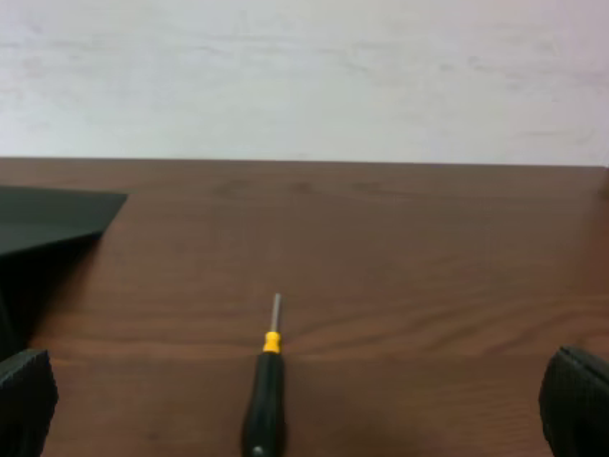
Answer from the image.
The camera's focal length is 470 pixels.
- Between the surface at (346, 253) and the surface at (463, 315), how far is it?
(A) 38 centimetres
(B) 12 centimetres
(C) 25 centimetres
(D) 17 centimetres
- B
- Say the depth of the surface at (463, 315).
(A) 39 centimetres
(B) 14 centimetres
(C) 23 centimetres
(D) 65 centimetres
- A
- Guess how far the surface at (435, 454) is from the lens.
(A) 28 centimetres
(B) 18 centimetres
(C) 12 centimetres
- A
